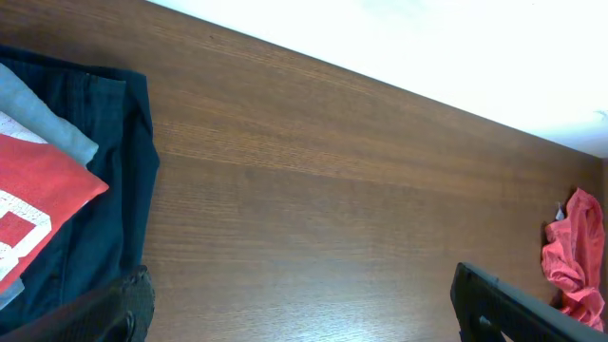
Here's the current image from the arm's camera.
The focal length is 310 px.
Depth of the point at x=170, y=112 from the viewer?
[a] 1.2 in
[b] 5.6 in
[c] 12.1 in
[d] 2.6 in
c
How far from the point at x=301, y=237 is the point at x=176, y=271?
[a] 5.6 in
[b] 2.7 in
a
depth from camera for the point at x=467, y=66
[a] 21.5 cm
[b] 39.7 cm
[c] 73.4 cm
b
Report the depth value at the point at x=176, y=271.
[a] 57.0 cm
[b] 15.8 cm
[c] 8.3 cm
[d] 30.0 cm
d
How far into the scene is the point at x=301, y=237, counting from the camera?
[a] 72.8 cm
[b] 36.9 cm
b
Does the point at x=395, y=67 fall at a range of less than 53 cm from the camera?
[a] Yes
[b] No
a
